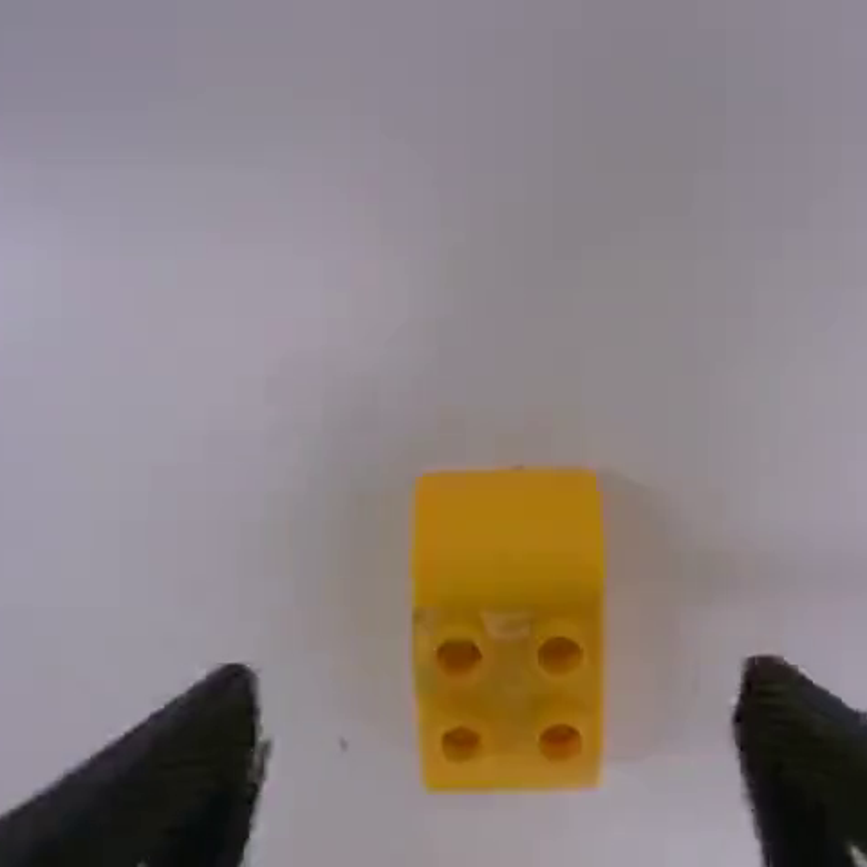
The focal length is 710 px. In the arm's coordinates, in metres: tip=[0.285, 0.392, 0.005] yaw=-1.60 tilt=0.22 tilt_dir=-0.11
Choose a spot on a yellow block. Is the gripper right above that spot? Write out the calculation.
Yellow block: at (508, 542)
Where the gripper would land: (500, 653)
Gap right in the image ≈ 0.001 m
Gap up in the image ≈ 0.017 m
Image right, in the arm's axes = (cos(yaw), sin(yaw)) = (cos(-1.60), sin(-1.60)) = (-0.029, -1.000)
Image up, in the arm's axes = (-sin(yaw), cos(yaw)) = (1.000, -0.029)
Move = gap right * image right + gap up * image up = 0.001 * (-0.029, -1.000) + 0.017 * (1.000, -0.029) = (0.017, -0.001) m
Target = tip + move = (0.285, 0.392) + (0.017, -0.001) = (0.302, 0.391) m
Length of the move = sqrt(0.017^2 + (-0.001)^2) = 0.017 m
Lined up (within 0.02 m)? 0.017 < 0.02, so yes
